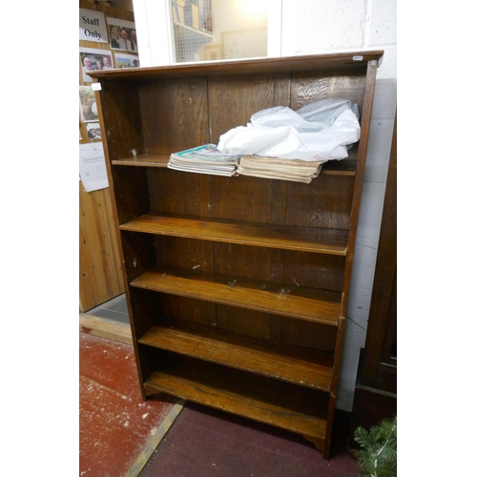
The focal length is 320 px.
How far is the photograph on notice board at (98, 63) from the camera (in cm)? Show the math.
Opposite edges: (88, 48), (88, 82)
Physical span ≈ 25.3 cm
Apparent span = 82 - 48 = 34 px
Depth = focal length · physical span / apparent span = 320 · 25.3 / 34 = 238.1 cm
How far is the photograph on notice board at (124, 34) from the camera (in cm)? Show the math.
Opposite edges: (122, 19), (122, 50)
Physical span ≈ 23.9 cm
Apparent span = 50 - 19 = 31 px
Depth = focal length · physical span / apparent span = 320 · 23.9 / 31 = 246.7 cm
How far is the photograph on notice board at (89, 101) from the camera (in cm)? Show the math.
Opposite edges: (86, 85), (89, 122)
Physical span ≈ 26.9 cm
Apparent span = √((89 - 86)² + (122 - 85)²) = 37 px
Depth = focal length · physical span / apparent span = 320 · 26.9 / 37 = 232.6 cm
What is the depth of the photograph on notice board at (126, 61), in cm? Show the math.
Opposite edges: (114, 60), (139, 60)
Physical span ≈ 19.4 cm
Apparent span = 139 - 114 = 25 px
Depth = focal length · physical span / apparent span = 320 · 19.4 / 25 = 248.3 cm
